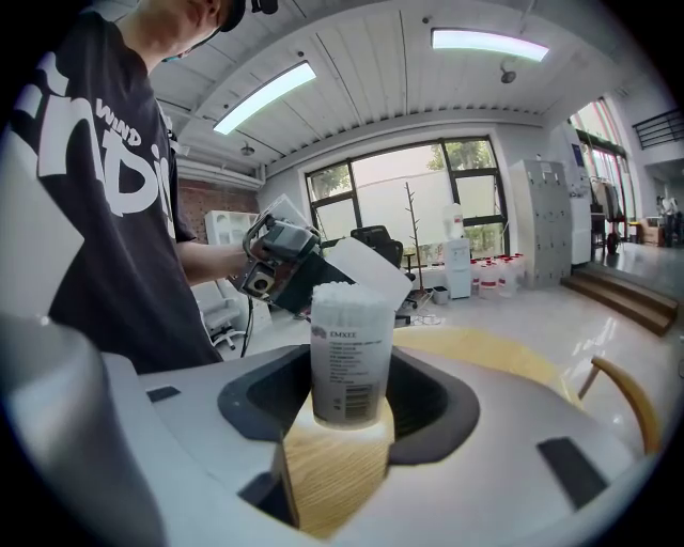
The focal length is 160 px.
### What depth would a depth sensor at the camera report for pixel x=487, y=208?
7.2 ft

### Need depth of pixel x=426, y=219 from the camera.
8.4 ft

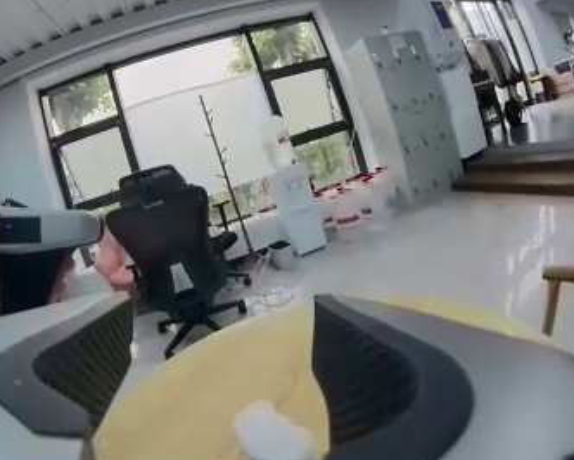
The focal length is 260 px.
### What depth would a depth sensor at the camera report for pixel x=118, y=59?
6.8 ft

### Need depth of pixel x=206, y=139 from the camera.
8.7 ft

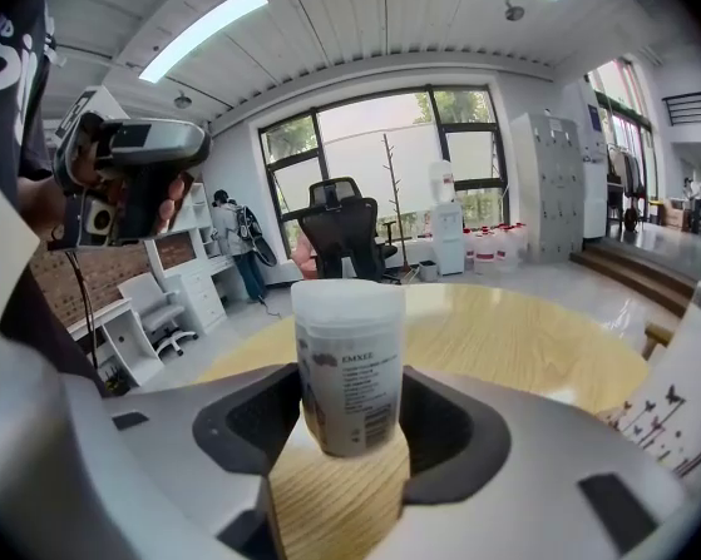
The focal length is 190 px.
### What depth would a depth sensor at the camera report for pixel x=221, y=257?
7.5 ft

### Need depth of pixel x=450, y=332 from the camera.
0.8 ft

